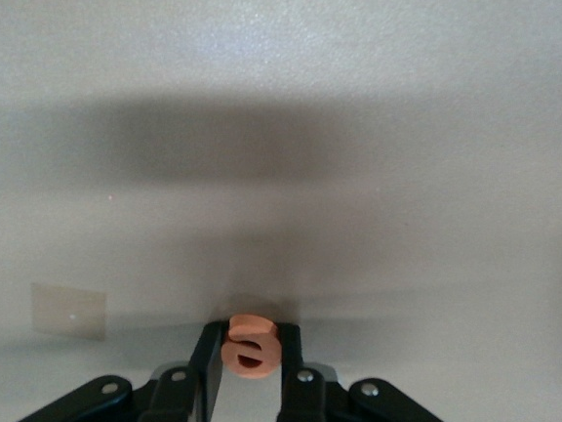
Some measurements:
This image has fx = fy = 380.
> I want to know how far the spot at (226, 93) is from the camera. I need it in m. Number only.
0.128
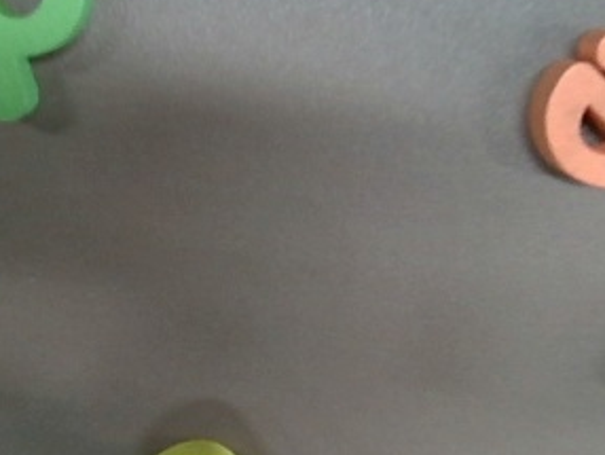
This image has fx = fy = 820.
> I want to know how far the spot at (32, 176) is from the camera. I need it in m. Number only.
0.147
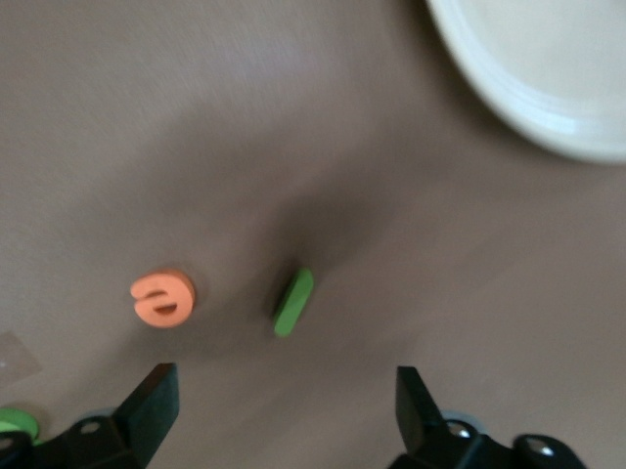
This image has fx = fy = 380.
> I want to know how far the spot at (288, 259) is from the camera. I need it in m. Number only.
0.176
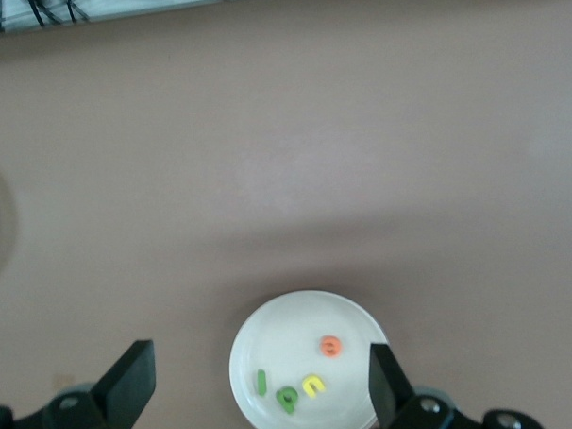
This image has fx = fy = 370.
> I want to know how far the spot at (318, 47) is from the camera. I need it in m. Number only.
0.445
